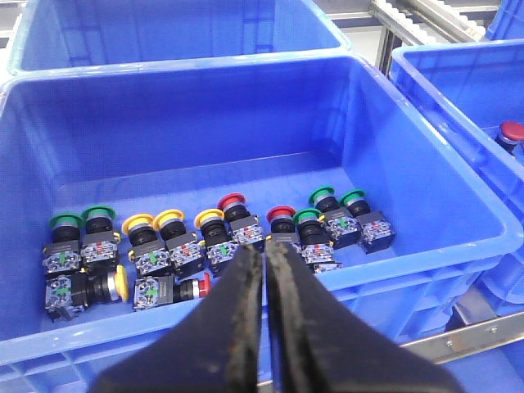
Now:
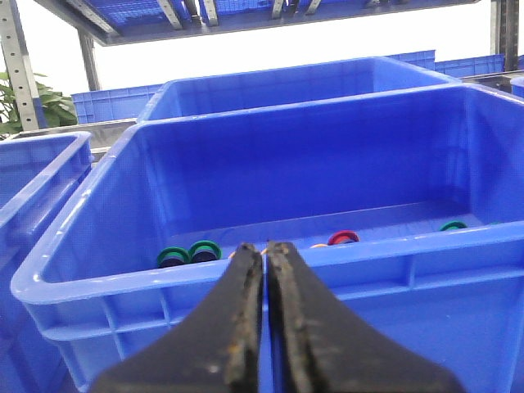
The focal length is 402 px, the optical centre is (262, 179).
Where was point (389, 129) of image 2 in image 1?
[281, 92]
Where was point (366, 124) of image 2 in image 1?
[260, 86]
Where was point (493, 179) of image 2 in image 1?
[361, 148]
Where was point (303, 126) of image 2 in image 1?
[198, 87]
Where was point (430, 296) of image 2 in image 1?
hidden
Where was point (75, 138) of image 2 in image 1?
out of view
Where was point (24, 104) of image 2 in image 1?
out of view
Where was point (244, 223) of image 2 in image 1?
[138, 173]
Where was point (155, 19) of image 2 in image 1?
out of view
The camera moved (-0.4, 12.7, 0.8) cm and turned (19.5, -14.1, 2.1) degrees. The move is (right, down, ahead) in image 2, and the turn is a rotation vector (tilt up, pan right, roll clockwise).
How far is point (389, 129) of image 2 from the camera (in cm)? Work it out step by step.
Match in image 1: (281, 92)
Lens distortion: small
Corrected for the turn = (281, 92) rotated by (-19.5, 14.1, -2.1) degrees = (382, 228)
Shift in y = 228 - 129 = 99 px
Pixels from centre = 228 - 179 = 49 px
Depth = (focal length * move down - pixels from centre * move ahead) / shift = (402 * 12.7 - 49 * 0.8) / 99 = (5105.4 - 39.2) / 99 = 5066.2 / 99 = 51.2 cm
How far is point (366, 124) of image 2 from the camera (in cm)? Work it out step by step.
Match in image 1: (260, 86)
Lens distortion: small
Corrected for the turn = (260, 86) rotated by (-19.5, 14.1, -2.1) degrees = (360, 223)
Shift in y = 223 - 124 = 99 px
Pixels from centre = 223 - 179 = 44 px
Depth = (focal length * move down - pixels from centre * move ahead) / shift = (402 * 12.7 - 44 * 0.8) / 99 = (5105.4 - 35.2) / 99 = 5070.2 / 99 = 51.2 cm
